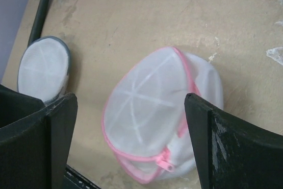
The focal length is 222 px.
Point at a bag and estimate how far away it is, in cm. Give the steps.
Location: (152, 107)
Edge pixels: (131, 176), (189, 53)
Apparent span = √((189 - 131)² + (176 - 53)²) = 136 px
True span ≈ 17.7 cm
Depth = focal length × true span / apparent span = 222 × 17.7 / 136 = 28.9 cm
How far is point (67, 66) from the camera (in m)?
0.450
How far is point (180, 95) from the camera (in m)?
0.256
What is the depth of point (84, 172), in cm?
39.1
